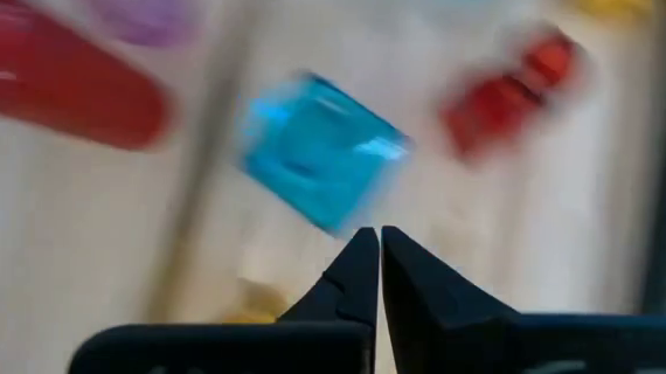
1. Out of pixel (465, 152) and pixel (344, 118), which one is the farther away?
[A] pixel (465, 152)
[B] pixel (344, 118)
A
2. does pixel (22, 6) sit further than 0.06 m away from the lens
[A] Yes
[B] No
A
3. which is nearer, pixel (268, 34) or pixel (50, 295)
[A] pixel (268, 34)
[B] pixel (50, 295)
B
